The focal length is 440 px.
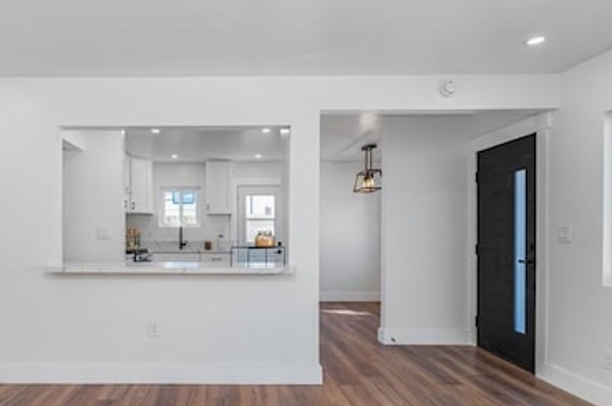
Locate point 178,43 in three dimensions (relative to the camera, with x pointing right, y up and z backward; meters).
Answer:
(-0.85, 1.04, -2.84)

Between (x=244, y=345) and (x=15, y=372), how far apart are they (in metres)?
1.87

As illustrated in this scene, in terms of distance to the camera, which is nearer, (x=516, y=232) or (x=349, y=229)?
(x=516, y=232)

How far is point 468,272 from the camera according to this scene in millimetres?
5086

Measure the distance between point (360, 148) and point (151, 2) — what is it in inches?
186

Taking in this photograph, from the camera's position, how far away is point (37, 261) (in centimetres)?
319

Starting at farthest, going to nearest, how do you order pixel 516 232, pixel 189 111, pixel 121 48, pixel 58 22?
pixel 516 232, pixel 189 111, pixel 121 48, pixel 58 22

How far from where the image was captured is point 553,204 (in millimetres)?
3970

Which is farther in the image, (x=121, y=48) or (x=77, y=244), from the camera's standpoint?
(x=77, y=244)

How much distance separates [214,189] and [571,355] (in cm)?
526

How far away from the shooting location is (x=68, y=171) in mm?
4805

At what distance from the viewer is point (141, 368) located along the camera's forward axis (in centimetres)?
326

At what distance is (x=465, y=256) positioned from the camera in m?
5.13

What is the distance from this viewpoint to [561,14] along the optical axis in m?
2.88

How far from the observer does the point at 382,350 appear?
4622mm

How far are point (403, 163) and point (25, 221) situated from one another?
152 inches

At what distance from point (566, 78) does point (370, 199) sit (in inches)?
160

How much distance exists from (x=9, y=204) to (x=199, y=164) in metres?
4.41

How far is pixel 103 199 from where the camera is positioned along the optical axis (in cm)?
484

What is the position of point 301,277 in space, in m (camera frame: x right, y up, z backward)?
(-0.07, -0.62, -3.57)

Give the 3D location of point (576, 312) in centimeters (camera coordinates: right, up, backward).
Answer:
(198, -85, -369)

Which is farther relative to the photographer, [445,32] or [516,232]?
[516,232]

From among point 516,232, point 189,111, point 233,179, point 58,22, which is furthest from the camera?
point 233,179
